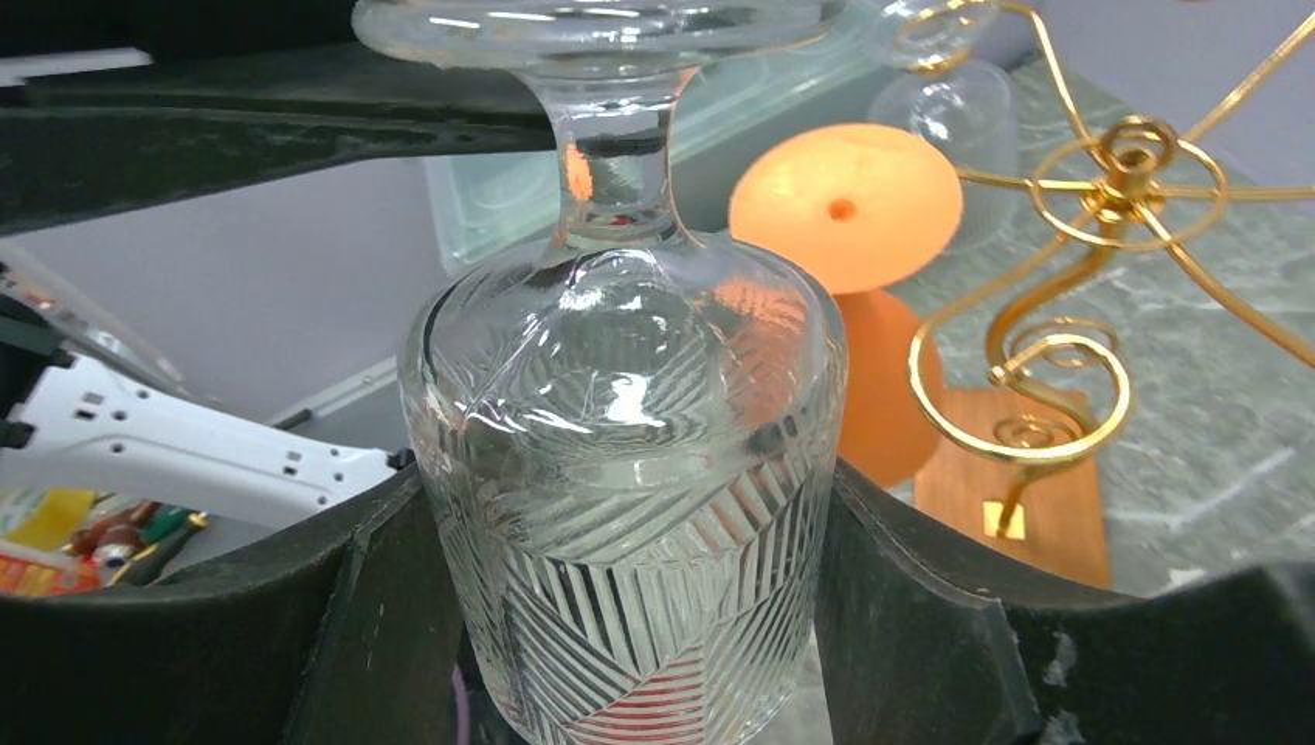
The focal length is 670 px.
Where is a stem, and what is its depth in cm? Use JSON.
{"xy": [610, 115], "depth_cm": 8.1}
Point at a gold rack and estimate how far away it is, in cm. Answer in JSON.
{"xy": [1115, 187], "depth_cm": 22.3}
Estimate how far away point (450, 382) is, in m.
0.087
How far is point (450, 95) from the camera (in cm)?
10.4
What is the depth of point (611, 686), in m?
0.100
